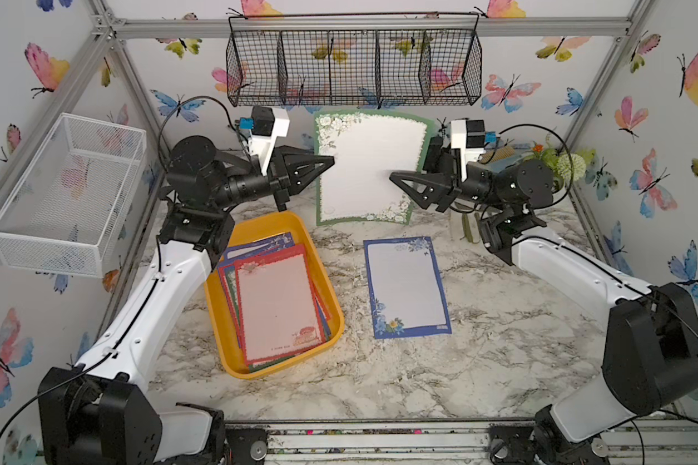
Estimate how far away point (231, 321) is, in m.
0.906
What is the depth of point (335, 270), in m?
0.993
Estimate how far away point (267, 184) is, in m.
0.604
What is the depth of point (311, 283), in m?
0.949
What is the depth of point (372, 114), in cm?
58.5
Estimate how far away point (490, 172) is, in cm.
66.3
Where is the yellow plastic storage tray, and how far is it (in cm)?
(286, 223), 99.3 cm
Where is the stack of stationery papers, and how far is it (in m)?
(270, 276), 0.973 m
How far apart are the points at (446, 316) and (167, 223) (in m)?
0.620
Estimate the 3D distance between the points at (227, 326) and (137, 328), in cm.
47.1
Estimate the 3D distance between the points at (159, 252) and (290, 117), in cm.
23.8
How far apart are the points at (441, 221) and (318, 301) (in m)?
0.379
